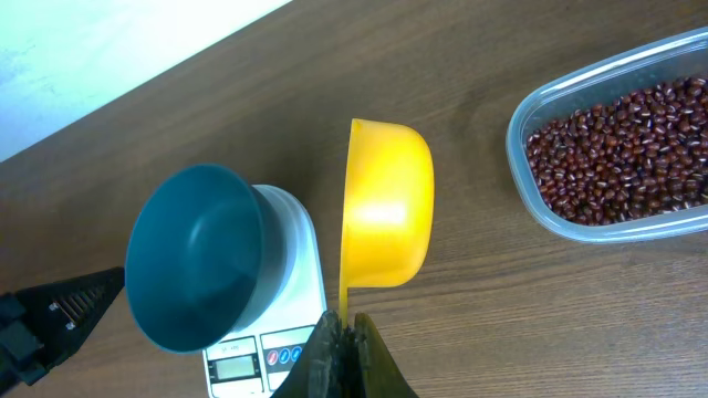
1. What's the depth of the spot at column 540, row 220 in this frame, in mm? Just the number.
241
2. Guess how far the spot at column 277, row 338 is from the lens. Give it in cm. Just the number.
35.8
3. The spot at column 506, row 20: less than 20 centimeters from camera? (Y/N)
N
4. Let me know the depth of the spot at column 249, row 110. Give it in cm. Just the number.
48.0
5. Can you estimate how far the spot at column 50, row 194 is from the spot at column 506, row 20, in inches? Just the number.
30.3
